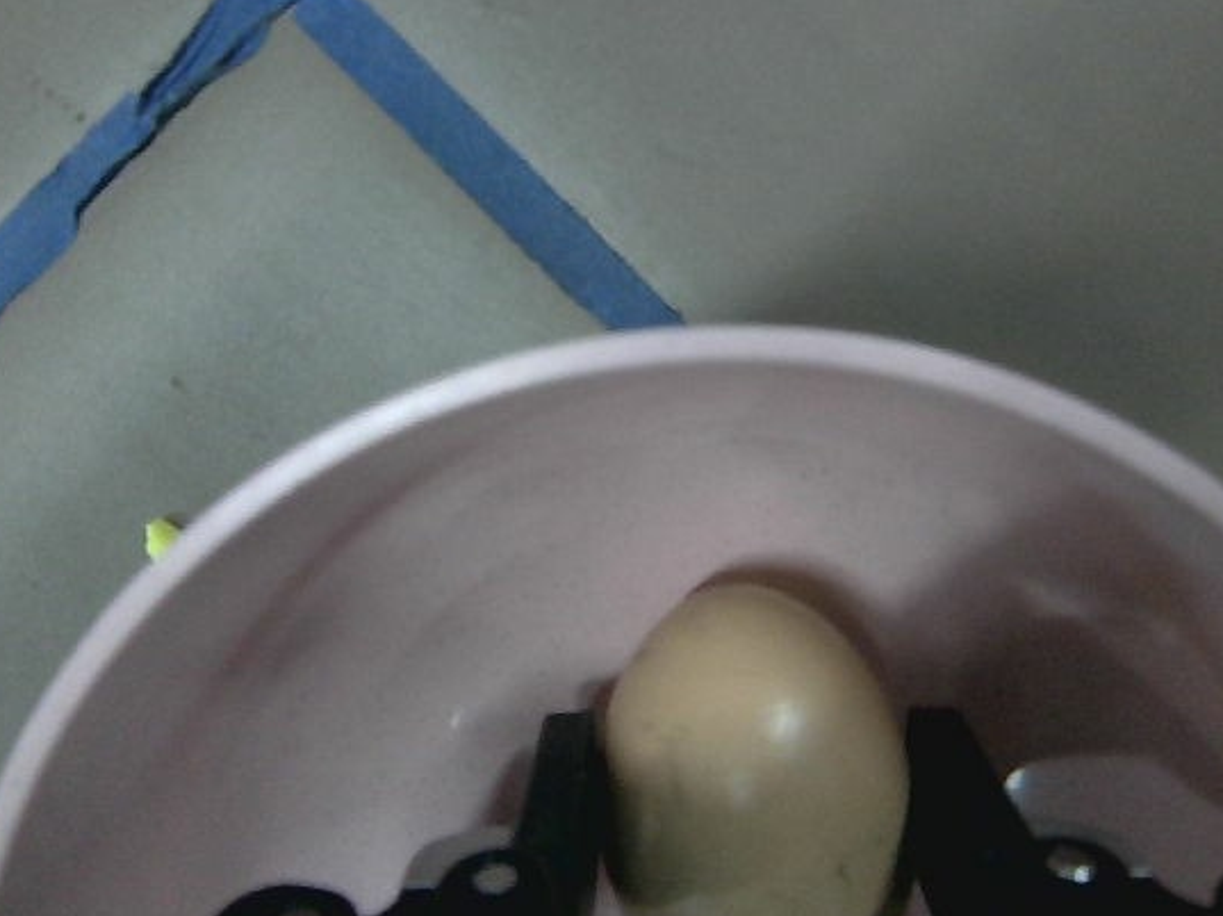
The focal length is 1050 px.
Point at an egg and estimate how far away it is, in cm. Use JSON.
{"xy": [748, 730], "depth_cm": 13.3}
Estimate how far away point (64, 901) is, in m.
0.111
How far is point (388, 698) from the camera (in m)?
0.153
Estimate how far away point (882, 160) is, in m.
0.161
